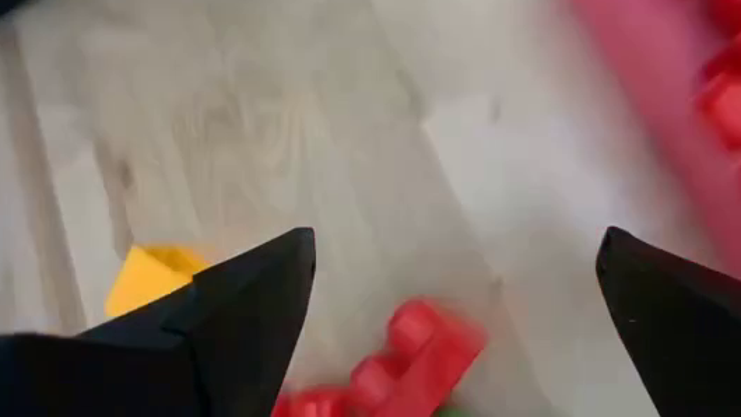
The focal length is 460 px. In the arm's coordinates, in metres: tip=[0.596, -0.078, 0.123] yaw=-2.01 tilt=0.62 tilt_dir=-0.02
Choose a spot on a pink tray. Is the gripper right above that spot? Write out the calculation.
Pink tray: pixel (645, 16)
Going straight down, the gripper lands at: (507, 252)
Error right in the picture ≈ 0.073 m
Error up in the picture ≈ 0.116 m
Picture right, in the arm's axes = (cos(yaw), sin(yaw)) = (cos(-2.01), sin(-2.01)) = (-0.425, -0.905)
Picture up, in the arm's axes = (-sin(yaw), cos(yaw)) = (0.905, -0.425)
Move = error right × picture right + error up × picture up = 0.073 × (-0.425, -0.905) + 0.116 × (0.905, -0.425) = (0.074, -0.115) m
Goal = tip + move = (0.596, -0.078) + (0.074, -0.115) = (0.670, -0.193) m
Length of the move = √(0.074² + (-0.115)²) = 0.137 m
Lined up (within 0.02 m)? 0.137 ≥ 0.02, so no
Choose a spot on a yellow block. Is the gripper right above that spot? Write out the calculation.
Yellow block: pixel (160, 267)
Going straight down, the gripper lands at: (507, 252)
Error right in the picture ≈ -0.176 m
Error up in the picture ≈ -0.007 m
Picture right, in the arm's axes = (cos(yaw), sin(yaw)) = (cos(-2.01), sin(-2.01)) = (-0.425, -0.905)
Picture up, in the arm's axes = (-sin(yaw), cos(yaw)) = (0.905, -0.425)
Move = error right × picture right + error up × picture up = -0.176 × (-0.425, -0.905) + (-0.007) × (0.905, -0.425) = (0.068, 0.162) m
Goal = tip + move = (0.596, -0.078) + (0.068, 0.162) = (0.664, 0.084) m
Length of the move = √(0.068² + 0.162²) = 0.176 m
Lined up (within 0.02 m)? 0.176 ≥ 0.02, so no
